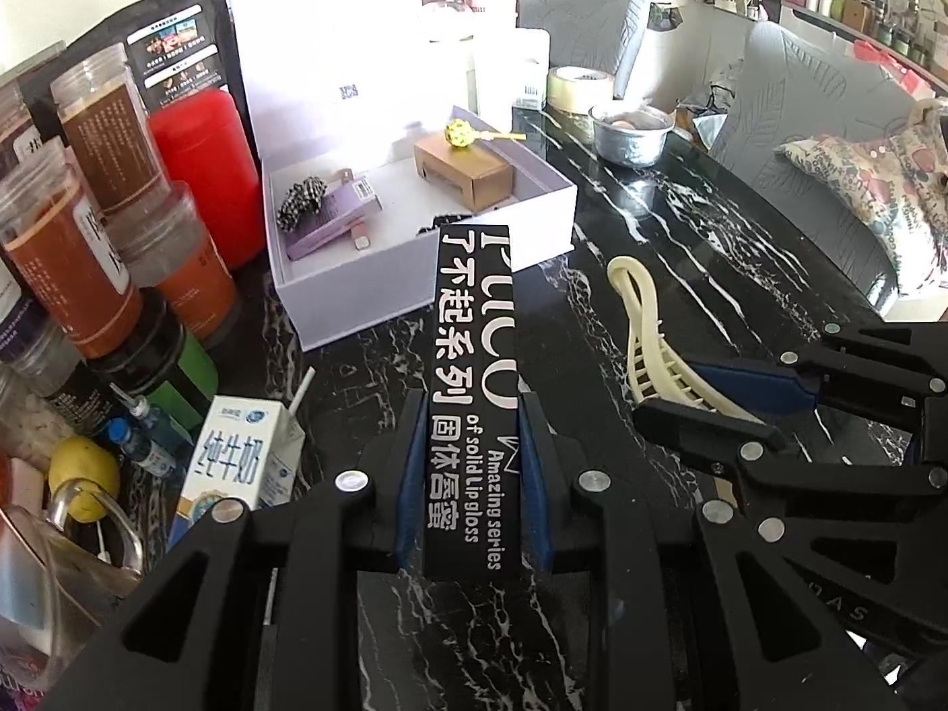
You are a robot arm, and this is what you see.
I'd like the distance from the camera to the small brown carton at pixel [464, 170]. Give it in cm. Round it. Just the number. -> 34
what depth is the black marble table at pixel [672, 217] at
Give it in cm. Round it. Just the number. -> 36
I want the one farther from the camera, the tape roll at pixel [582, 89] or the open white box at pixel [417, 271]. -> tape roll
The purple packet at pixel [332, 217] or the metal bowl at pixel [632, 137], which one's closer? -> purple packet
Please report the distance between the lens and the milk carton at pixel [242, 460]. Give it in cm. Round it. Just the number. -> 17
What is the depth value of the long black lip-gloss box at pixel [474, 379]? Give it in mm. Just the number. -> 115
